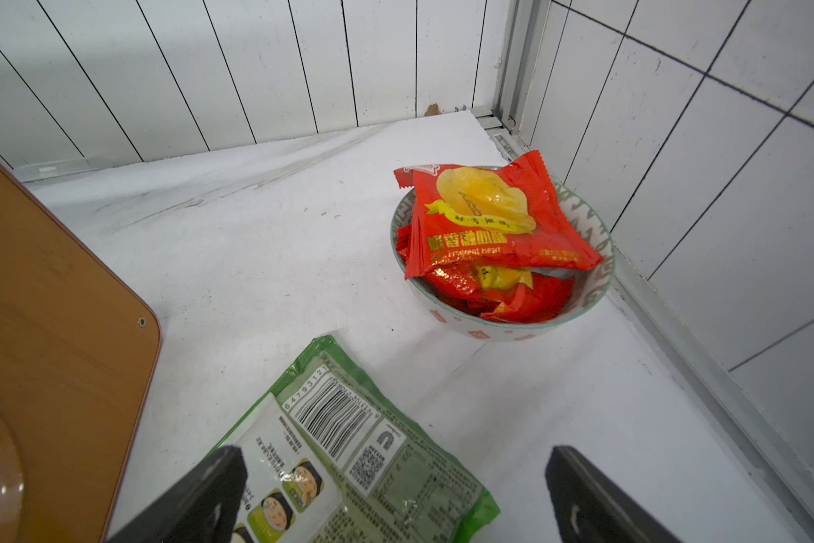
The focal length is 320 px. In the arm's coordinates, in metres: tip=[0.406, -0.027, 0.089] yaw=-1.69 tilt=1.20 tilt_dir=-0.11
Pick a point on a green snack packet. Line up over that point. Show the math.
Green snack packet: pixel (361, 450)
Spot straight below the gripper: (404, 503)
Gap right in the picture ~ -0.020 m
Gap up in the picture ~ 0.020 m
Picture right, in the arm's axes = (cos(yaw), sin(yaw)) = (cos(-1.69), sin(-1.69)) = (-0.119, -0.993)
Picture up, in the arm's axes = (-sin(yaw), cos(yaw)) = (0.993, -0.119)
Move = gap right * picture right + gap up * picture up = -0.020 * (-0.119, -0.993) + 0.020 * (0.993, -0.119) = (0.022, 0.017) m
New position = tip + move = (0.406, -0.027) + (0.022, 0.017) = (0.428, -0.010) m
Length of the move = sqrt(0.022**2 + 0.017**2) = 0.028 m
Lined up before the move (within 0.02 m)? 0.028 >= 0.02, so no
